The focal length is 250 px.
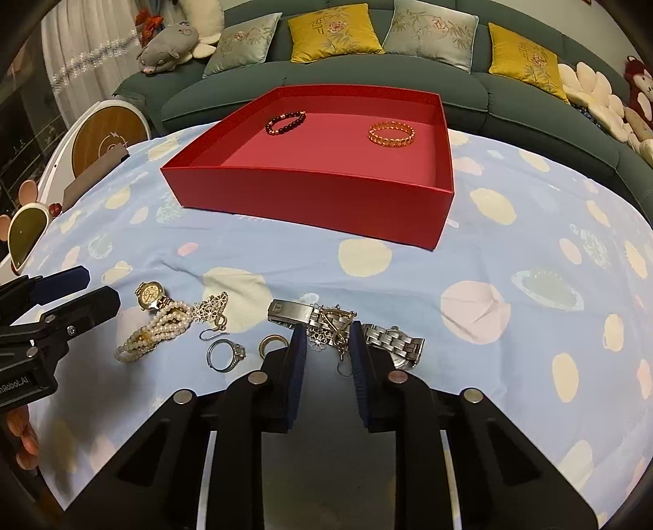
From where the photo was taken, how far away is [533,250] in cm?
15.0

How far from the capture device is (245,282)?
154 mm

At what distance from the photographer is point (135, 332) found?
0.420ft

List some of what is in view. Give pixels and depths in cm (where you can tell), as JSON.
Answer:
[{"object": "shallow red rectangular tray", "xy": [310, 200], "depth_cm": 16.1}, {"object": "blue spotted tablecloth", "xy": [510, 253], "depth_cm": 15.1}, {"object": "gold bangle", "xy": [392, 135]}, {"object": "dark beaded bracelet", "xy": [286, 122]}, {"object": "small gold hoop", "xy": [272, 345]}, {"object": "stone", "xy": [225, 355], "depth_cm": 12.9}]

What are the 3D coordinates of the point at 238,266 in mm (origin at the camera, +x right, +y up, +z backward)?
(-60, -1, -164)

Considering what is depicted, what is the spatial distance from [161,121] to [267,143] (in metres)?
1.122

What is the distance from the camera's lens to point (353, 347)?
0.340 feet

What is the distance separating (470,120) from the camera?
24.57 inches

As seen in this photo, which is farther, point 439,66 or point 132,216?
point 439,66

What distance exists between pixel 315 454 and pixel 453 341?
0.304 ft

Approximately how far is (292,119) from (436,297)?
1.049ft

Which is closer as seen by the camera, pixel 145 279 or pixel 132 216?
pixel 145 279

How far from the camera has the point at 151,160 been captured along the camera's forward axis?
0.325m

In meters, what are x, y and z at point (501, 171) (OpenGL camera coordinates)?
(0.192, 0.102, -0.212)

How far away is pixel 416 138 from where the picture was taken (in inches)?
10.22

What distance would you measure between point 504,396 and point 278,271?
157mm

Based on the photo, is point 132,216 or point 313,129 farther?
point 313,129

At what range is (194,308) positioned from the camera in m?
0.149
